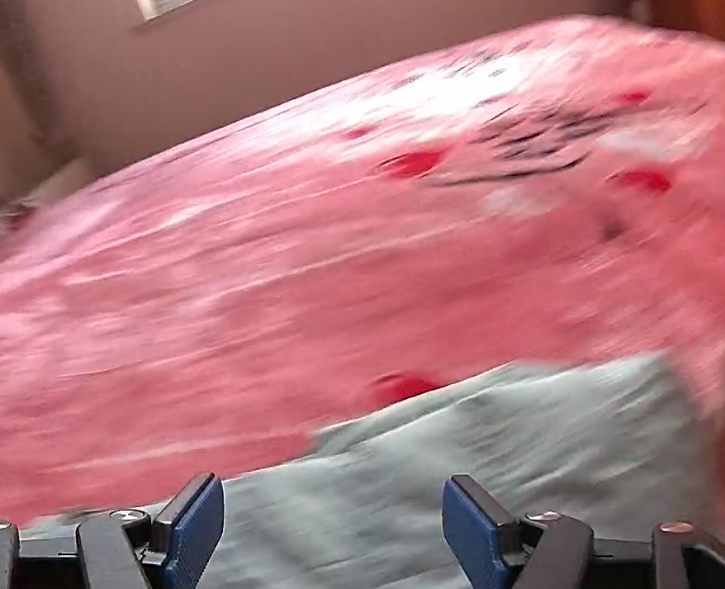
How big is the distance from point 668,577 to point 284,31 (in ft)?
7.268

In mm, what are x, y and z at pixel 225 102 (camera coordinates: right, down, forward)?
(-493, -704, 2139)

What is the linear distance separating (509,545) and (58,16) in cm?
244.7

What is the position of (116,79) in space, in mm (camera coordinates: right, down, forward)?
(-912, -820, 2083)

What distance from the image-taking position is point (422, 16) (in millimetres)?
1999

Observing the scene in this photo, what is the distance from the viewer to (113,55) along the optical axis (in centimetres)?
204.0

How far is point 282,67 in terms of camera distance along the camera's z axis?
208.9cm

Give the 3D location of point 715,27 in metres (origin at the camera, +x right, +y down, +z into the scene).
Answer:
(0.970, -0.774, 1.403)

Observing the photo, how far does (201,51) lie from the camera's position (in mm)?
2058

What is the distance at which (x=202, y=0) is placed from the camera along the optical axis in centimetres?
197.4

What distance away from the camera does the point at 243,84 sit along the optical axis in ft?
6.931

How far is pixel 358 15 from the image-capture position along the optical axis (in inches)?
78.96

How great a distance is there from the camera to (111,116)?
7.044 ft

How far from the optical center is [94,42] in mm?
2009
